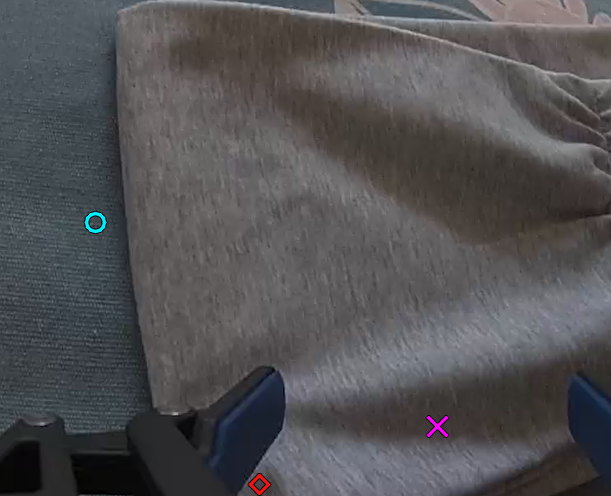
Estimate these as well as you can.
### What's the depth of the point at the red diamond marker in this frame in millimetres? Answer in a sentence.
By my estimate, the point at the red diamond marker is 172 mm from the camera.

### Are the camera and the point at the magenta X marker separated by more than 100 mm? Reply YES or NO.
YES.

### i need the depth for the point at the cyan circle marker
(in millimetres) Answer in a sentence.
The point at the cyan circle marker lies at roughly 184 mm from the camera.

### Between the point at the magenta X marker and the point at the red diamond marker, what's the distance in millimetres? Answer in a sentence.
distance from the point at the magenta X marker to the point at the red diamond marker is roughly 64 mm

